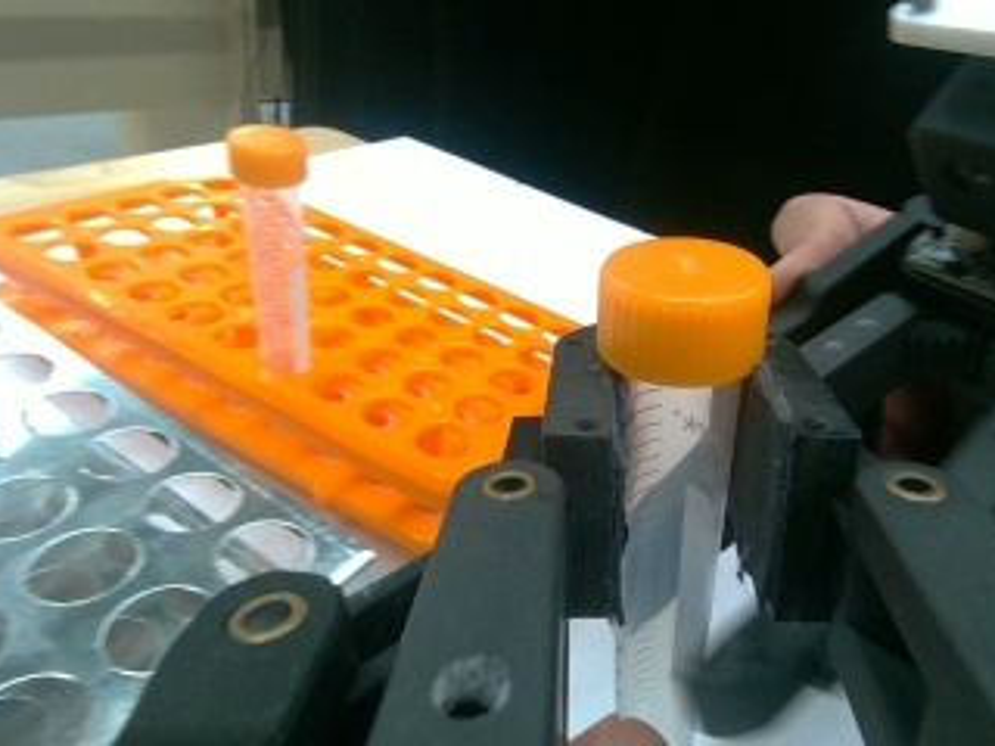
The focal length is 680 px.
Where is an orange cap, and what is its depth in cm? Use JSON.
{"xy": [685, 287], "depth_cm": 8.0}
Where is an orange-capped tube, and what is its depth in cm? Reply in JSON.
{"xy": [268, 147], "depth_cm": 18.8}
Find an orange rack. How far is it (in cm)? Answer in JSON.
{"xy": [368, 427], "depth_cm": 22.4}
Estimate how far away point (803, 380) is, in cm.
8.6
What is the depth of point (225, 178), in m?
0.35
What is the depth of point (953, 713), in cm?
5.1
